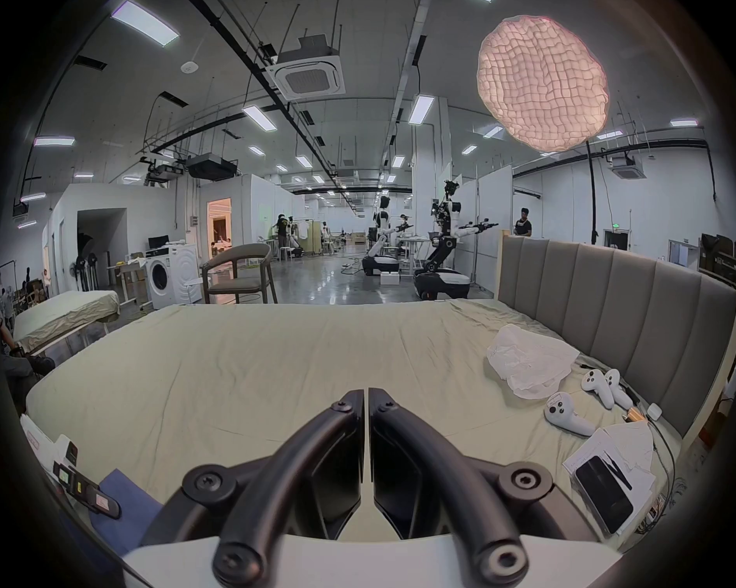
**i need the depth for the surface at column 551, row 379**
38.0 cm

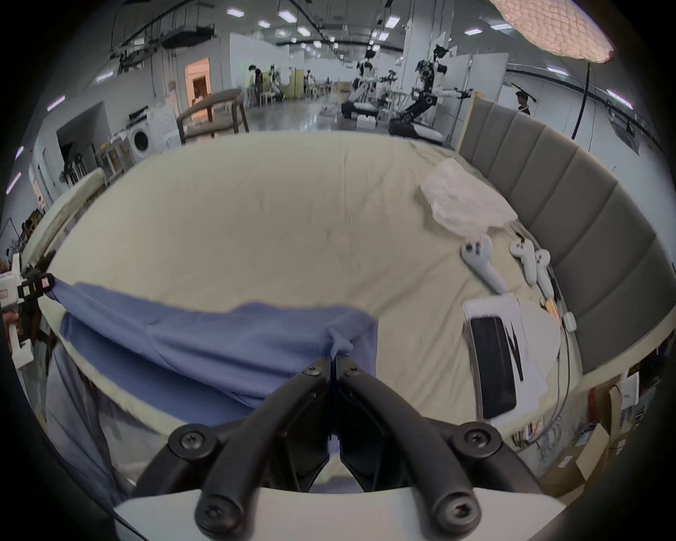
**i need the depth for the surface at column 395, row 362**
23.0 cm

